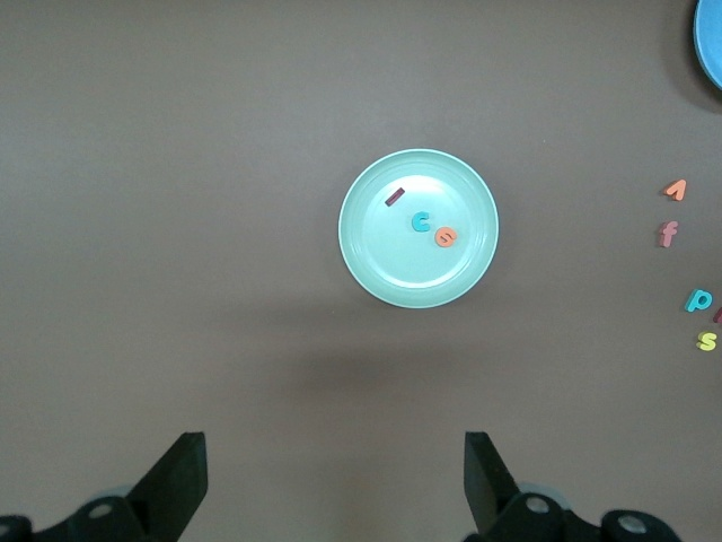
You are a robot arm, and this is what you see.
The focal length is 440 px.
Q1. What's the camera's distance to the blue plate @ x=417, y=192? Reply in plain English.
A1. Estimated at 55.0 centimeters.

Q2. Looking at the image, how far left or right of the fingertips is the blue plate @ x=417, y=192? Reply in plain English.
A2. It's 7.7 centimeters to the right.

